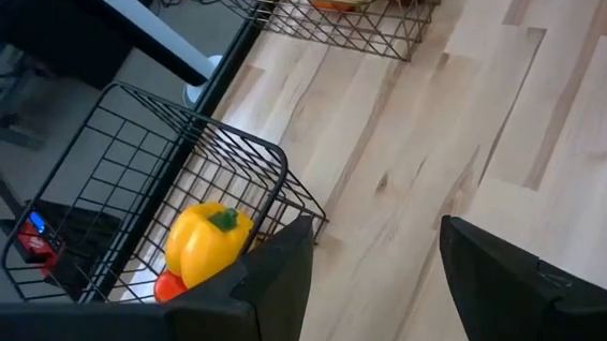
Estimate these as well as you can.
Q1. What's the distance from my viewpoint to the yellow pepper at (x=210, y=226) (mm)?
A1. 330 mm

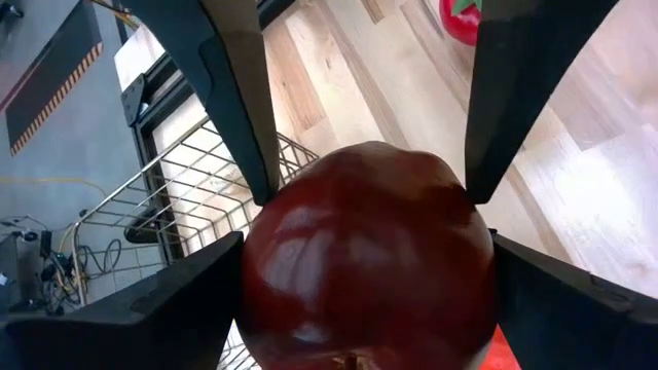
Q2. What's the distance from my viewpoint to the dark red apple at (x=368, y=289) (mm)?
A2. 70 mm

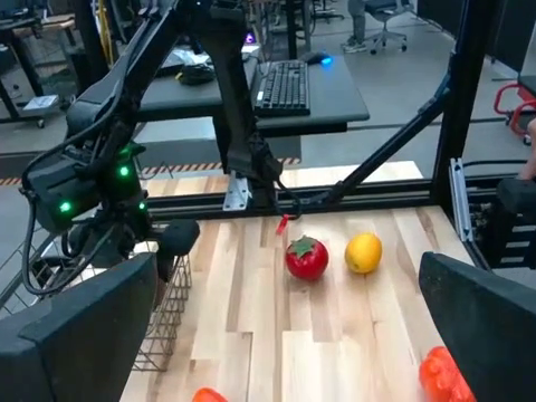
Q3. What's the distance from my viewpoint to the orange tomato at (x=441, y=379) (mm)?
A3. 399 mm

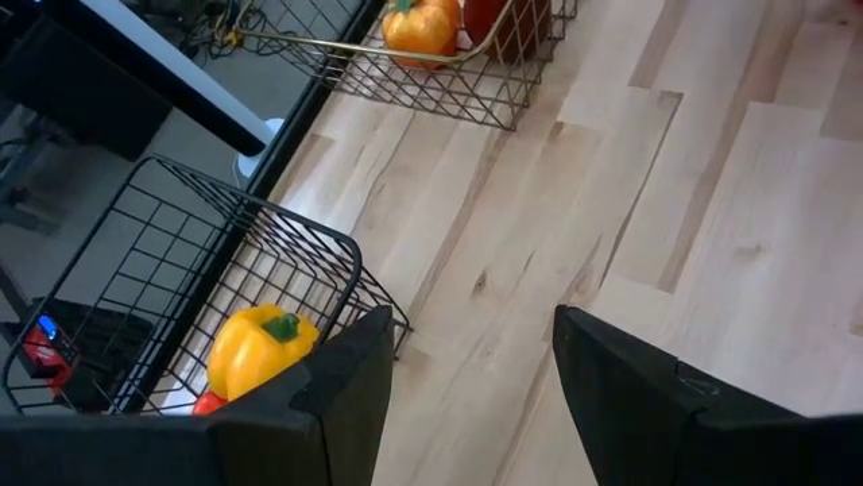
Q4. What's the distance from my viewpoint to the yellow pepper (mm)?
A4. 330 mm

